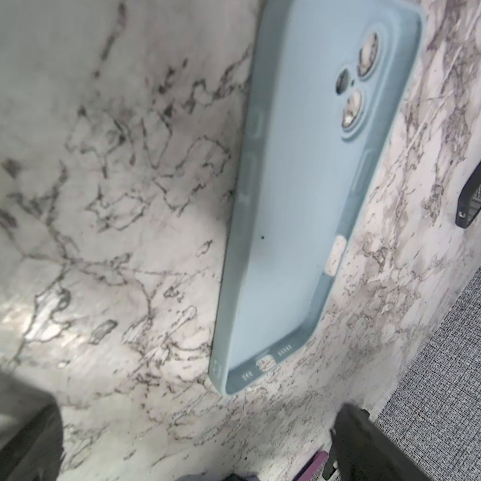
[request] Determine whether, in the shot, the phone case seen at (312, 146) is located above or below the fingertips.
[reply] above
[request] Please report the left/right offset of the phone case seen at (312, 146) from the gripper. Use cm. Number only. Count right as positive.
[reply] 4.6
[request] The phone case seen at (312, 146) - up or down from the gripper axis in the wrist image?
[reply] up
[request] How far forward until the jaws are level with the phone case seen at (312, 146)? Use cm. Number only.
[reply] 5.9
